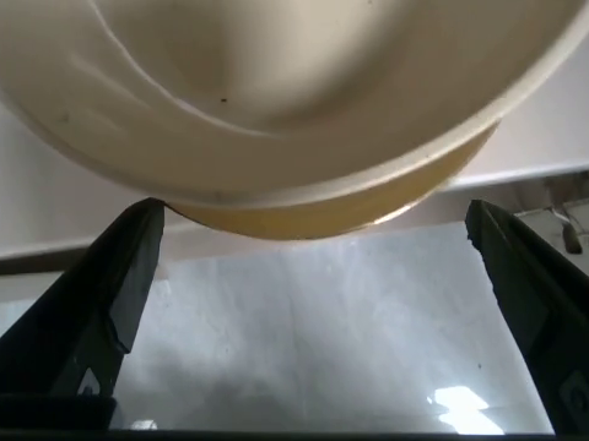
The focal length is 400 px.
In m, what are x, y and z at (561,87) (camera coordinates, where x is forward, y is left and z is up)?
(0.187, -0.123, 0.061)

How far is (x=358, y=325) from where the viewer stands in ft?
1.859

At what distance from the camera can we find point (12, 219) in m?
0.198

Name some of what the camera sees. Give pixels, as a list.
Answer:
- cream bowl (265, 74)
- yellowish bowl (303, 222)

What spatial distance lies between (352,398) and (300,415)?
7.9 cm

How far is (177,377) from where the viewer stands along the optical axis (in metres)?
0.595

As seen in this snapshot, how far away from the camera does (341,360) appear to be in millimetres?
566

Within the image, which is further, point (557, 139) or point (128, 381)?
point (128, 381)

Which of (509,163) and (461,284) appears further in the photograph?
(461,284)

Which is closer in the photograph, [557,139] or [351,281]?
[557,139]

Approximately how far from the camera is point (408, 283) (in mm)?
562

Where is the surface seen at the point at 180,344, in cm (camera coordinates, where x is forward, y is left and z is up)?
(59.7, 16.9, -18.5)

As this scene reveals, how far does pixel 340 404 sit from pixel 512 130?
480mm

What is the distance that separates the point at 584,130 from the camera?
185 mm

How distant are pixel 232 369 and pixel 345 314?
0.601 feet

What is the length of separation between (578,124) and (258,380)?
0.514m

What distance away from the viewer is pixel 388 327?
0.561 metres

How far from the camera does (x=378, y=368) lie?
0.558 m
